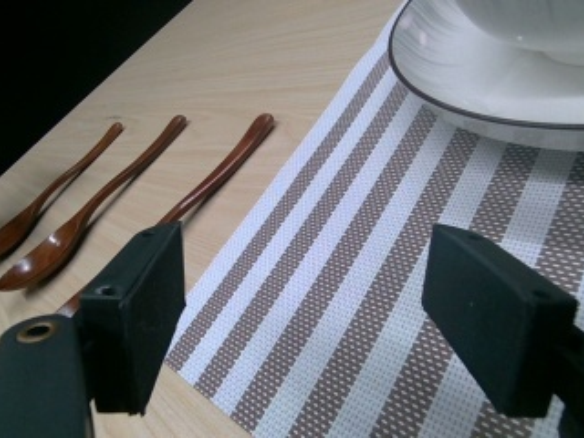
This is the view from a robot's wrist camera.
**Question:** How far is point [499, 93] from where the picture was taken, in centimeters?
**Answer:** 17

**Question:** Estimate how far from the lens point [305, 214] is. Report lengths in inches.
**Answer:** 7

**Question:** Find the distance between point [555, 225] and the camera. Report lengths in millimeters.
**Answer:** 129

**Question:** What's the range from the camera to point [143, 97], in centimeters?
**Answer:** 44

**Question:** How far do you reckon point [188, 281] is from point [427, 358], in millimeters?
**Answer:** 117

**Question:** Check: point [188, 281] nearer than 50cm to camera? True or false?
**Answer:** true

